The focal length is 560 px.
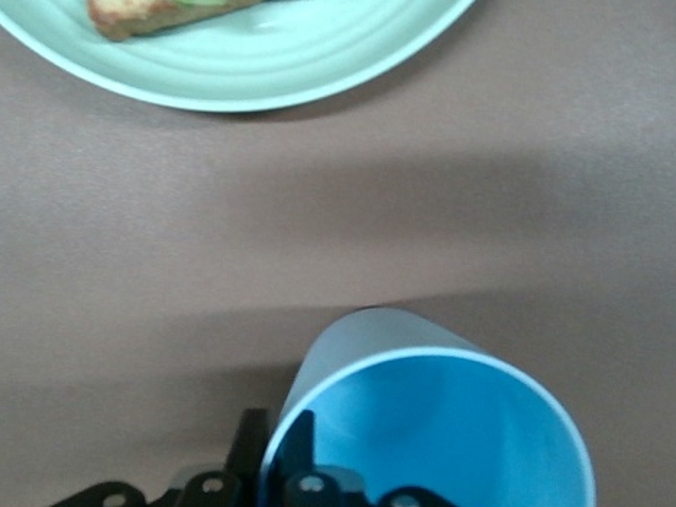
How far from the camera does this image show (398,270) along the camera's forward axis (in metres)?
0.204

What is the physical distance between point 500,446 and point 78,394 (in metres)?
0.149

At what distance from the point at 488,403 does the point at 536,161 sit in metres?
0.086

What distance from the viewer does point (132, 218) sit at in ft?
0.644

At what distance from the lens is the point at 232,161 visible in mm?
196

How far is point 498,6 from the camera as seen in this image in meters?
0.194

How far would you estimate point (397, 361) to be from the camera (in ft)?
0.687

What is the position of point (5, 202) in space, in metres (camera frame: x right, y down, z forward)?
(-0.119, -0.018, 0.193)

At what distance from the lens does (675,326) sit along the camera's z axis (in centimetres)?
21.2

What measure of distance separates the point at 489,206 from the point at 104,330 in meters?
0.146

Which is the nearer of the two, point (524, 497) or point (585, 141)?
point (524, 497)

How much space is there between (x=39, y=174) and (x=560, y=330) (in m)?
0.196

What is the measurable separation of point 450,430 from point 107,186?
148mm

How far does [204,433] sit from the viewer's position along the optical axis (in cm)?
20.8

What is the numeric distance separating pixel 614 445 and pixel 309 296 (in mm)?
130

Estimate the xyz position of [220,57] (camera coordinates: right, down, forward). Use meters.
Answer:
(-0.039, -0.065, 0.182)

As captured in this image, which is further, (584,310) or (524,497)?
(584,310)

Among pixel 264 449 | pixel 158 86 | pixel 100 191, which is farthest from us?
pixel 100 191

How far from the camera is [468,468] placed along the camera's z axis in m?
0.183

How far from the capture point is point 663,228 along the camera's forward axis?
8.14 inches

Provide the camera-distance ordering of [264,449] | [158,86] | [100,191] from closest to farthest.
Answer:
[264,449] → [158,86] → [100,191]

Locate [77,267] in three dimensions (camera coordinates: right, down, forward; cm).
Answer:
(-9.4, 0.5, 19.7)
